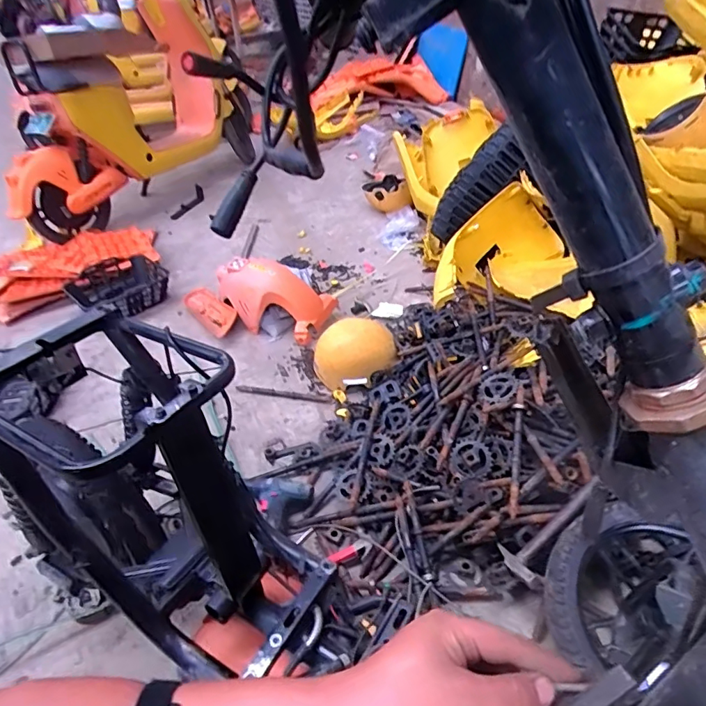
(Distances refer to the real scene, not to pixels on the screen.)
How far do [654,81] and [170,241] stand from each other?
6.440 ft

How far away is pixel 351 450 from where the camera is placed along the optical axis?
1.143 m

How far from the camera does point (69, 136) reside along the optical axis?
79.05 inches

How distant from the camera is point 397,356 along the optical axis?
51.23 inches

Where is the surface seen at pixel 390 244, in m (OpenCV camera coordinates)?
(0.153, -0.445, 2.024)

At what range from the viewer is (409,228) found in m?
2.149

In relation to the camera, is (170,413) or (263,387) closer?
(170,413)

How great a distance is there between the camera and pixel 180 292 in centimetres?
186.4

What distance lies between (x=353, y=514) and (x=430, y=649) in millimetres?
740

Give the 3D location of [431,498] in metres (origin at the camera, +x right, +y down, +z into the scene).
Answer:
(0.161, 0.299, 1.011)

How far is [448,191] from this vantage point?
1.623 m

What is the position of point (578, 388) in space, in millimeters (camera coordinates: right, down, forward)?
(115, 18, 252)

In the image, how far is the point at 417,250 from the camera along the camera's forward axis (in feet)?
6.212

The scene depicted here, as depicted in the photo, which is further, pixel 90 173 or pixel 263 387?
pixel 90 173

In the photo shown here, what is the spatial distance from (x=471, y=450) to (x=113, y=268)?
1480mm

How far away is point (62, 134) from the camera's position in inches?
79.52

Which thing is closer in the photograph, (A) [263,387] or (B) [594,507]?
(B) [594,507]

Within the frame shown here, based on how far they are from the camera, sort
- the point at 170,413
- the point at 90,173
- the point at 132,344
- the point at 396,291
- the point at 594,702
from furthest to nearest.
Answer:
the point at 90,173, the point at 396,291, the point at 132,344, the point at 170,413, the point at 594,702

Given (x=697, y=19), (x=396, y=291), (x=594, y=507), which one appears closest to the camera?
(x=594, y=507)

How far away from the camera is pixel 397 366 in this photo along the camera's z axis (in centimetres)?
127.7

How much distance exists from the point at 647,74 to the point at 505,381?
112.4 cm

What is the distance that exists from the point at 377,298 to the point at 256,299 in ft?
1.417

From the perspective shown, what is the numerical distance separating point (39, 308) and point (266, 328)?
849 millimetres
